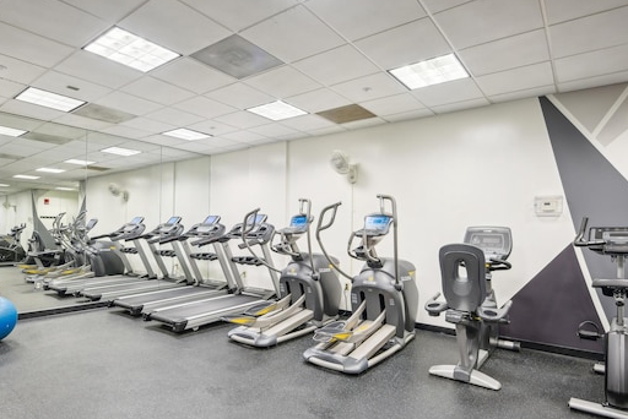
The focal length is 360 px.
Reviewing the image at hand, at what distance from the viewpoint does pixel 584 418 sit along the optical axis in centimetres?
262

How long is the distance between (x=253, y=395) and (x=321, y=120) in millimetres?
3971

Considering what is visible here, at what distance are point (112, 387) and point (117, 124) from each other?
14.1ft

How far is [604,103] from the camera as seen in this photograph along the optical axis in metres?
4.16

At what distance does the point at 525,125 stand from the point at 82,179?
276 inches

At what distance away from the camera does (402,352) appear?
4000mm

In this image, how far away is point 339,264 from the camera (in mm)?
5363

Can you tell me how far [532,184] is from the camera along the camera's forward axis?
4.49 m

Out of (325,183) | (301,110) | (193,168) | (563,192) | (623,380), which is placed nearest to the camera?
(623,380)

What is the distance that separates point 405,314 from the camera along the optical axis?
4091mm

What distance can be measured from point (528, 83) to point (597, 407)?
10.5 ft

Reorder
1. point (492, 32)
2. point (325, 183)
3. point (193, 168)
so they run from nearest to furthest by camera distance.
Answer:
point (492, 32), point (325, 183), point (193, 168)

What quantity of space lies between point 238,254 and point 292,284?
9.44ft

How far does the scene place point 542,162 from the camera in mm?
4446

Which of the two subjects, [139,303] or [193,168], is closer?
[139,303]

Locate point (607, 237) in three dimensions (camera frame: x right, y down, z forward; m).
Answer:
(2.29, 0.22, 2.93)

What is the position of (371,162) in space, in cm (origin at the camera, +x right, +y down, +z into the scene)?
(88, -73, 577)

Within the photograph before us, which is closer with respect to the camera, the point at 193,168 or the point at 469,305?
the point at 469,305

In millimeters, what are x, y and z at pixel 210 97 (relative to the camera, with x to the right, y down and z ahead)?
(-1323, -1411, 4586)

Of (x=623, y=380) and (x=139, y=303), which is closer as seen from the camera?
(x=623, y=380)

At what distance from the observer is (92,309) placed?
5314mm

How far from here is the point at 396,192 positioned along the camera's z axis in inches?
216

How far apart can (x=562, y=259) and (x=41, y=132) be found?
760 cm
